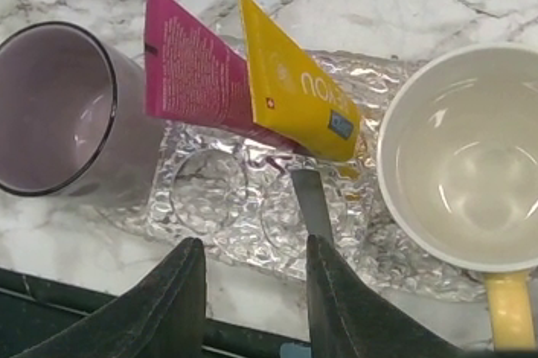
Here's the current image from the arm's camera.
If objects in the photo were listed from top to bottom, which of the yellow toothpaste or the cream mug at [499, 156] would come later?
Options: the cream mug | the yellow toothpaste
the cream mug
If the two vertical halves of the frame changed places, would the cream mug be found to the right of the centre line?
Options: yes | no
no
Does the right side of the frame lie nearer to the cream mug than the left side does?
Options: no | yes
yes
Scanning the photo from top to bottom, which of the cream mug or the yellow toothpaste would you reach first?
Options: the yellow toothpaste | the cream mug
the yellow toothpaste
